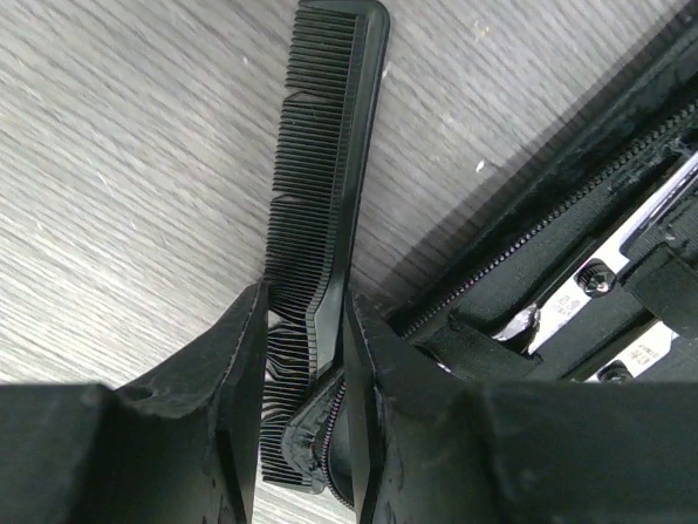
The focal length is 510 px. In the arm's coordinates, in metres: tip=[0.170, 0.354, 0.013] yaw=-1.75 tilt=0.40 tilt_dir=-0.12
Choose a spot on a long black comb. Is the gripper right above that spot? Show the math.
Long black comb: at (340, 25)
Spot straight below the gripper: (309, 301)
Error right in the picture ≈ 0.007 m
Error up in the picture ≈ 0.075 m
Picture right, in the arm's axes = (cos(yaw), sin(yaw)) = (cos(-1.75), sin(-1.75)) = (-0.178, -0.984)
Picture up, in the arm's axes = (-sin(yaw), cos(yaw)) = (0.984, -0.178)
Move = error right × picture right + error up × picture up = 0.007 × (-0.178, -0.984) + 0.075 × (0.984, -0.178) = (0.073, -0.020) m
New position = tip + move = (0.170, 0.354) + (0.073, -0.020) = (0.243, 0.334) m
Distance to move = √(0.073² + (-0.020)²) = 0.076 m
Lined up (within 0.02 m)? 0.076 ≥ 0.02, so no
